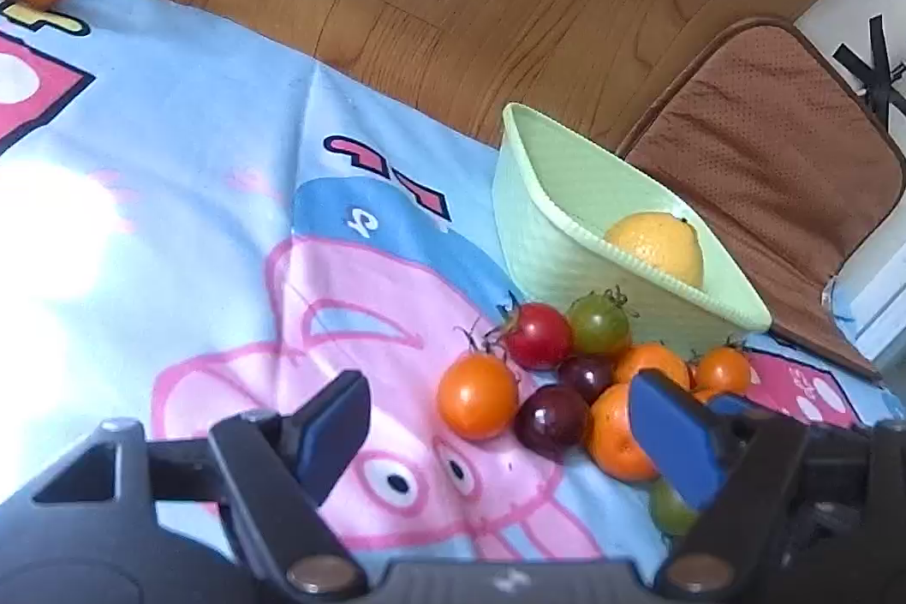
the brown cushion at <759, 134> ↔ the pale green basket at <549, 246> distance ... 364 millimeters
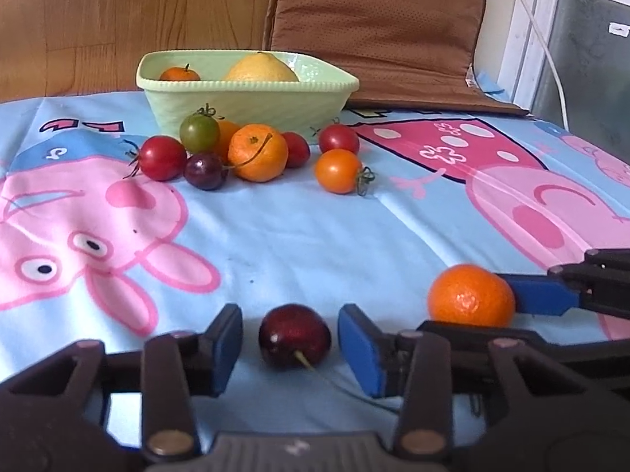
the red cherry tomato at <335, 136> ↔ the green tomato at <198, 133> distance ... 99 millimeters
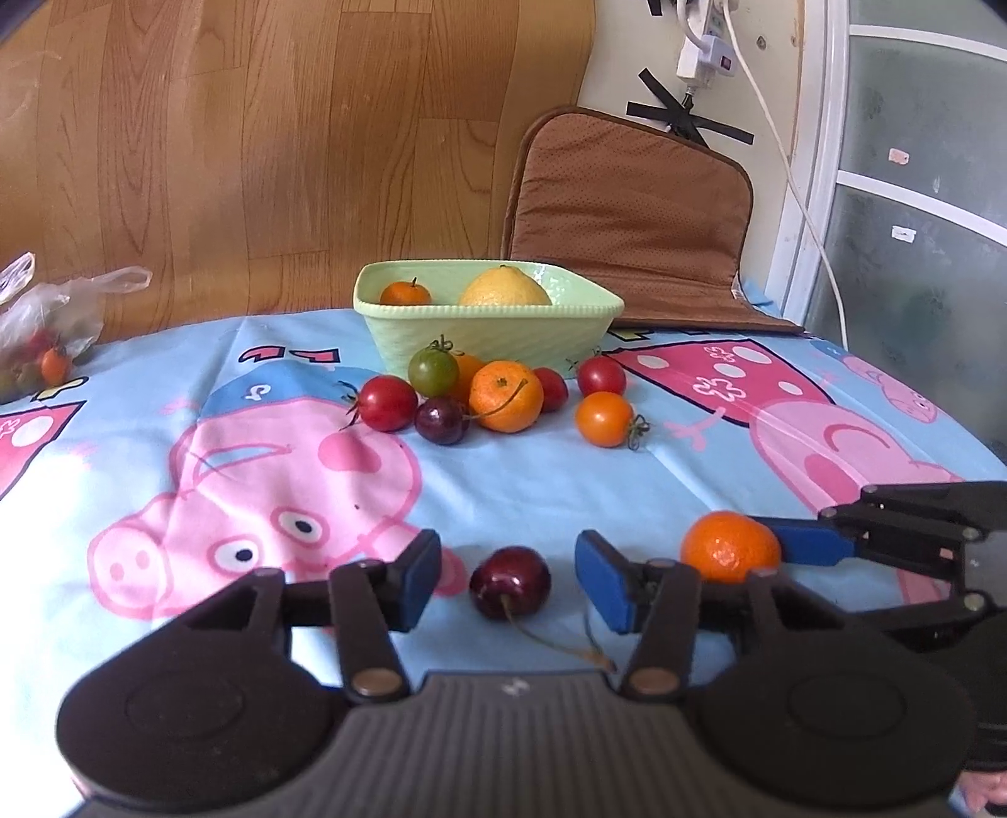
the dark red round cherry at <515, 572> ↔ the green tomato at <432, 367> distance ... 120 millimeters
